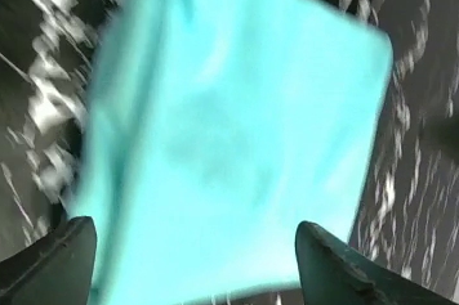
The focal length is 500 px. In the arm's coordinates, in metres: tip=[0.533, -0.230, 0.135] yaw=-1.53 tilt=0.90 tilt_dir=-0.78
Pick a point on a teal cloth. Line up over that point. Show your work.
Teal cloth: at (235, 90)
Spot straight below the gripper: (22, 153)
Error right in the picture ≈ 0.112 m
Error up in the picture ≈ 0.022 m
Picture right, in the arm's axes = (cos(yaw), sin(yaw)) = (cos(-1.53), sin(-1.53)) = (0.041, -0.999)
Picture up, in the arm's axes = (-sin(yaw), cos(yaw)) = (0.999, 0.041)
Move = error right * picture right + error up * picture up = 0.112 * (0.041, -0.999) + 0.022 * (0.999, 0.041) = (0.027, -0.111) m
Goal = tip + move = (0.533, -0.230) + (0.027, -0.111) = (0.560, -0.341) m
Distance to move = sqrt(0.027^2 + (-0.111)^2) = 0.114 m
Already lined up (within 0.02 m)? 0.114 >= 0.02, so no
